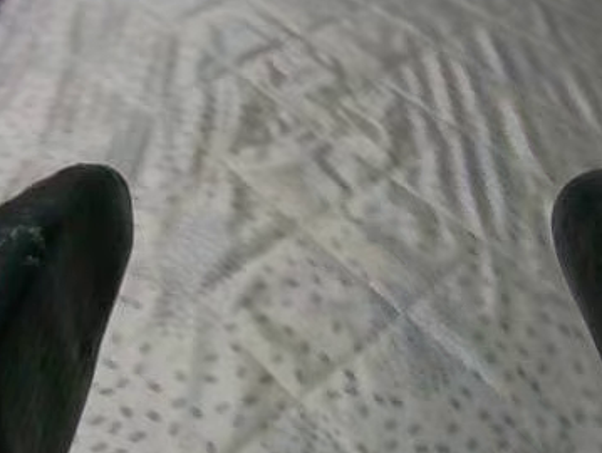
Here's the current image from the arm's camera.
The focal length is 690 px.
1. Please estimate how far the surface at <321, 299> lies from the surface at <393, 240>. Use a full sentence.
From the surface at <321, 299> to the surface at <393, 240> it is 7.9 cm.
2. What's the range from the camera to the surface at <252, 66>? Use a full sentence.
The surface at <252, 66> is at a depth of 64.2 cm.
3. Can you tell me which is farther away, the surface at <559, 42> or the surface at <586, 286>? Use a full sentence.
Looking at the surface at <559, 42> and the surface at <586, 286>, the one further back is the surface at <559, 42>.
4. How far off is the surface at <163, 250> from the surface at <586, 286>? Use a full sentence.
The distance separating the surface at <586, 286> and the surface at <163, 250> is roughly 41.5 cm.
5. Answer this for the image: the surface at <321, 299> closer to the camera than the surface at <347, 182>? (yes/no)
Yes
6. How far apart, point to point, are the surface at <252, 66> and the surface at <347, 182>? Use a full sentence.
The straight-line distance between the surface at <252, 66> and the surface at <347, 182> is 17.1 cm.
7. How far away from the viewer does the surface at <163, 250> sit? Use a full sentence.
The camera depth at the surface at <163, 250> is 48.7 cm.
